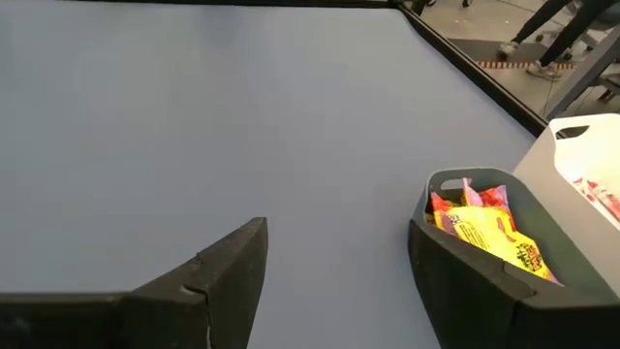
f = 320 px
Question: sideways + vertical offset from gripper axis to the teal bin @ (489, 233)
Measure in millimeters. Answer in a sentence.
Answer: You'd move 127 millimetres right and 71 millimetres down.

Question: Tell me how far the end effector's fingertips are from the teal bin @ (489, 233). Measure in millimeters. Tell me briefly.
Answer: About 186 millimetres.

